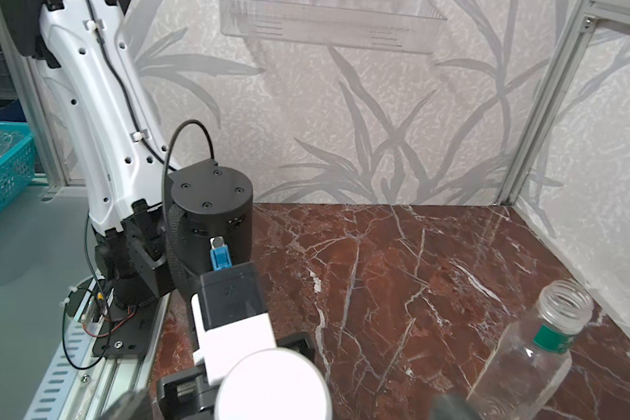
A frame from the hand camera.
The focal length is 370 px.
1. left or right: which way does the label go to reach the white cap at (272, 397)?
Left.
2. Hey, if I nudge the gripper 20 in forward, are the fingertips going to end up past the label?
Yep.
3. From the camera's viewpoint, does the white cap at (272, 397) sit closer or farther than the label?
Closer.
